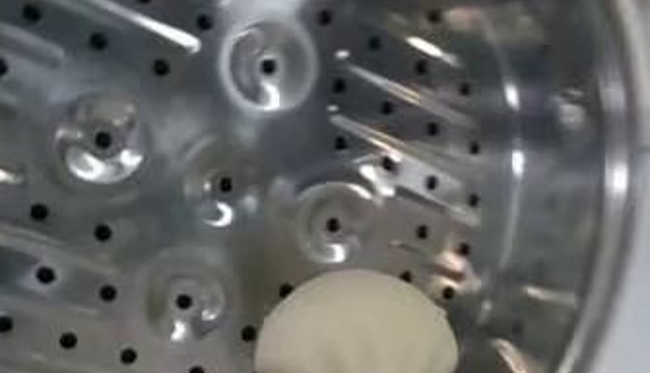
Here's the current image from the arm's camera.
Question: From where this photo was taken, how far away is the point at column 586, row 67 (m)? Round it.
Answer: 0.26 meters or so.

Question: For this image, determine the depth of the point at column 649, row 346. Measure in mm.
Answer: Looks like 540 millimeters.

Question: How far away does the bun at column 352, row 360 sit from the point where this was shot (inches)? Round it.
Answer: The bun at column 352, row 360 sits about 9 inches away.

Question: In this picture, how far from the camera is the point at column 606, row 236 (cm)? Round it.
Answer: I'd say 26 centimeters.

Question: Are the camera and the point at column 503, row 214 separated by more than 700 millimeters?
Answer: no

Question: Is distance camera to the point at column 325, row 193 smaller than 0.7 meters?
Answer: yes

